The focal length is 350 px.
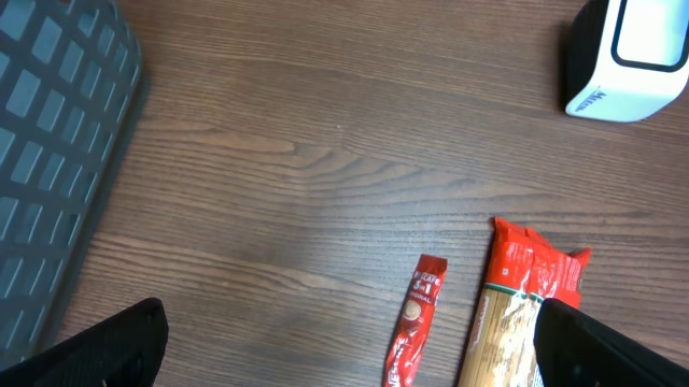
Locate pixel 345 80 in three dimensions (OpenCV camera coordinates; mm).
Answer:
(-2, -123, 373)

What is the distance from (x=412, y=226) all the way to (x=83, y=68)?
0.304m

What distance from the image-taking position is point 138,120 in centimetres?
35.0

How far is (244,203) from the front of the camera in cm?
33.8

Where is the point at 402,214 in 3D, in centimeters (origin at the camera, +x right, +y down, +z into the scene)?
(5.4, 1.9, 34.4)

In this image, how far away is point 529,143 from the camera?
369mm

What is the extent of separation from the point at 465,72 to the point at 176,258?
0.354 m

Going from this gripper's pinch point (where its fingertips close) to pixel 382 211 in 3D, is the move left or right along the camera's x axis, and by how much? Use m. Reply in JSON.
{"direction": "right", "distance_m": 0.036}

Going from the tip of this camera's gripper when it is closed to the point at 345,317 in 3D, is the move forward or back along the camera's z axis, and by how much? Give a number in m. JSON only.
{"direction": "forward", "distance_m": 0.225}

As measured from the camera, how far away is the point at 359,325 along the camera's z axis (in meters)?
0.320

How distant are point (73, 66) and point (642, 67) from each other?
0.479 meters

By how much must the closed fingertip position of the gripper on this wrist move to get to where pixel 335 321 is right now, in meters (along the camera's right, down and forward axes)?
(-0.010, 0.082, 0.224)

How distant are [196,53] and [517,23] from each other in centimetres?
36.3

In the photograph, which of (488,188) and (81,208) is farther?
(488,188)

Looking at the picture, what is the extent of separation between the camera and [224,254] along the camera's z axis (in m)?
0.326

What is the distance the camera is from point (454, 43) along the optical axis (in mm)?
391

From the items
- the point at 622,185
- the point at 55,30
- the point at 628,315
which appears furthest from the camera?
the point at 622,185

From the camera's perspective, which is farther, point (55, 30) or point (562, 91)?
point (562, 91)

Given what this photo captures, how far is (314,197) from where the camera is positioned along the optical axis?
0.343m

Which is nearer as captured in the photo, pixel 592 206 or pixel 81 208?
pixel 81 208

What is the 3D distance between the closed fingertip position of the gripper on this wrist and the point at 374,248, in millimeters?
242

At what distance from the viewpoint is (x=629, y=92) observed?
12.96 inches

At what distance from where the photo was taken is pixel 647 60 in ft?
1.052

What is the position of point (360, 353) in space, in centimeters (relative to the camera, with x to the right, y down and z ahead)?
(1.2, 14.3, 31.4)

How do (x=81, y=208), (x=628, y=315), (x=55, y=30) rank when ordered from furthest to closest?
(x=628, y=315) → (x=81, y=208) → (x=55, y=30)

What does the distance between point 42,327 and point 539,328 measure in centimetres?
36.1

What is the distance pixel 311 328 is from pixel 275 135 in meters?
0.190
